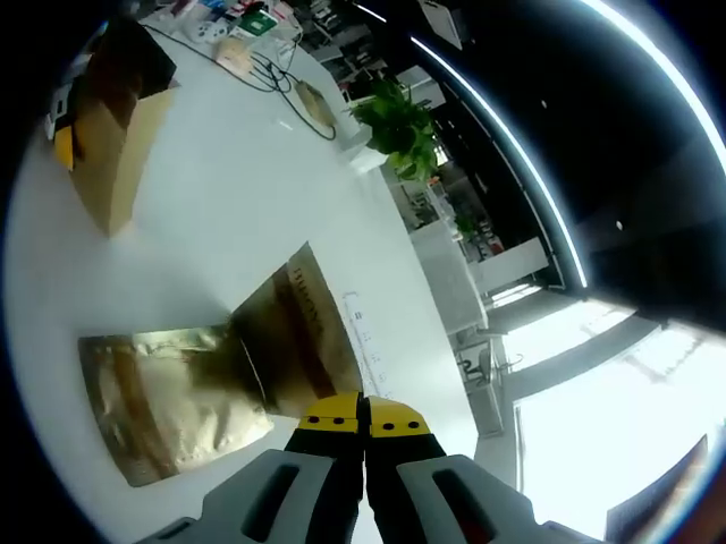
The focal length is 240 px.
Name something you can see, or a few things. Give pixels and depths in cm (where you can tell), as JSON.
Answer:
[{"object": "white table", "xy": [216, 226], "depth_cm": 24.2}, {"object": "mask box", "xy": [114, 136]}, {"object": "gold mask packet", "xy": [300, 336]}]

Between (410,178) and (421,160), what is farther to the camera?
(410,178)

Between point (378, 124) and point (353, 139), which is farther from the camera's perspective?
point (353, 139)

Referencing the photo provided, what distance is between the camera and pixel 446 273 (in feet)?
3.46

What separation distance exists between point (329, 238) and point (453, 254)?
0.76m

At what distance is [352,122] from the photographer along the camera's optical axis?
103.0cm

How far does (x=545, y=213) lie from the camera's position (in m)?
3.51

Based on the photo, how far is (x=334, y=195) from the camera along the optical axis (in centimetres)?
54.8

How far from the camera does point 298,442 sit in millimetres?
66

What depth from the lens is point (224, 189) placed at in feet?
0.88

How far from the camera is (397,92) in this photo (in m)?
0.56

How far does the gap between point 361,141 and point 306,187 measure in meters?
0.36

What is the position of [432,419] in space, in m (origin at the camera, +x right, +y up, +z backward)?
(0.154, -0.366, -0.536)

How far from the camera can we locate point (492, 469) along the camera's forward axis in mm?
976

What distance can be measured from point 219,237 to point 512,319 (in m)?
4.69

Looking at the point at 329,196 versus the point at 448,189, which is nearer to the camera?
the point at 329,196

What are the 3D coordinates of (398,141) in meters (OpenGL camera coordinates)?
(0.074, 0.405, -0.625)

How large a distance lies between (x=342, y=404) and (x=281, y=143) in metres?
0.52
